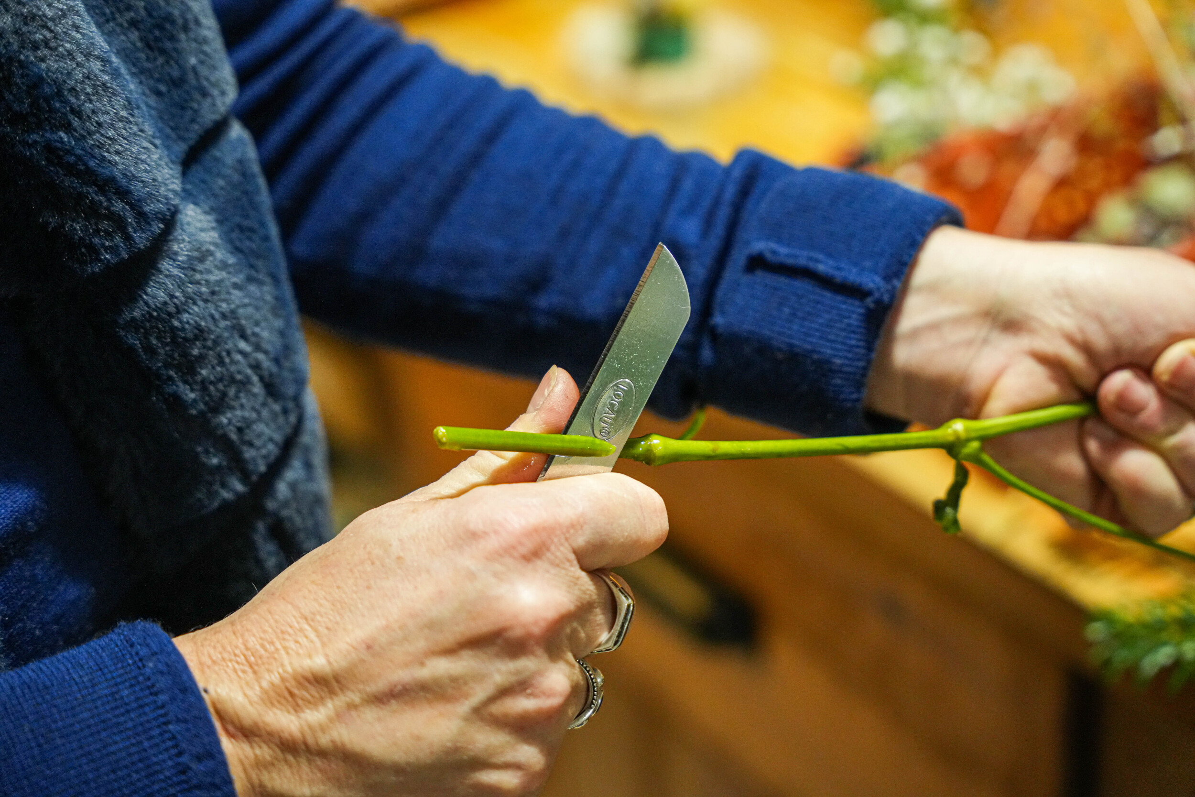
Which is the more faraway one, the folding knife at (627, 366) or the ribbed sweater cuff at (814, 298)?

The ribbed sweater cuff.

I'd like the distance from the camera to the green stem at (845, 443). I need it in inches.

Approximately 14.9in.

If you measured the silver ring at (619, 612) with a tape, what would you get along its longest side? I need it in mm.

Approximately 18mm.

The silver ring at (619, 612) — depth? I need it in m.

Approximately 0.343m.

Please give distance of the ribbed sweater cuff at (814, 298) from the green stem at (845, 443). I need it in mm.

Approximately 56mm.

